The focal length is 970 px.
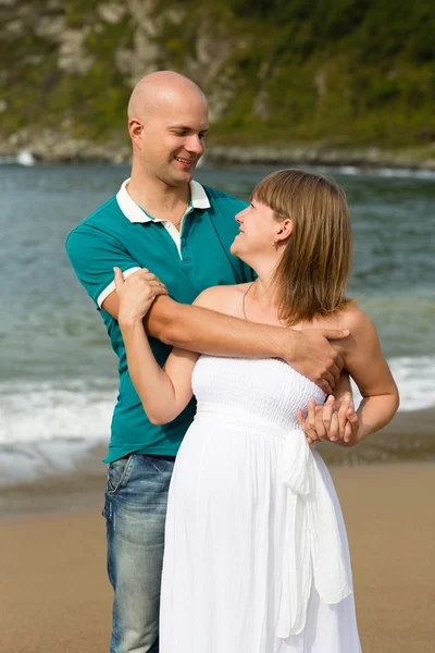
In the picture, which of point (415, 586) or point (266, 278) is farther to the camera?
point (415, 586)

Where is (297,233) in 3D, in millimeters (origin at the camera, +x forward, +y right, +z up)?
(2502, 207, 241)

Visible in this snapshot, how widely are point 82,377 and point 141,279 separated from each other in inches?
268

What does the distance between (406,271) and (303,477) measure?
18042mm

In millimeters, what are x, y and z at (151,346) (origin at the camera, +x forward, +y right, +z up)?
(2746, -187, -57)

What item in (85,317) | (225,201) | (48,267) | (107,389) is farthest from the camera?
(48,267)

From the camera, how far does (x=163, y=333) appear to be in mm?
2578

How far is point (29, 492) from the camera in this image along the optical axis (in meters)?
5.91

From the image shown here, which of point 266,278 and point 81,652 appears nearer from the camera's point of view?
point 266,278

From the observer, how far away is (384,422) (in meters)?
2.68

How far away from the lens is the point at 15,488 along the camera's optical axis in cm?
598

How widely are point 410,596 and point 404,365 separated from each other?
562 centimetres

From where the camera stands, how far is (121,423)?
2822mm

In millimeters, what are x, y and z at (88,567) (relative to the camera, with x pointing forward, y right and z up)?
(4871, -650, -1215)

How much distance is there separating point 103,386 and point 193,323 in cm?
640

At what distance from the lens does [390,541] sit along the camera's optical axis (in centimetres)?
517

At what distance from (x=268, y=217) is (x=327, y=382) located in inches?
18.3

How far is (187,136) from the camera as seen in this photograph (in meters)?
2.79

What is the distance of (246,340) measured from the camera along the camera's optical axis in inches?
98.7

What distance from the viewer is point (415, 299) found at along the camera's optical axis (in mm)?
15672

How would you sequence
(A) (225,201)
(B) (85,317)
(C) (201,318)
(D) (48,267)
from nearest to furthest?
(C) (201,318) → (A) (225,201) → (B) (85,317) → (D) (48,267)

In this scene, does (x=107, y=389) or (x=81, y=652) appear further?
(x=107, y=389)

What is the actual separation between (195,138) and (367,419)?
0.94 m
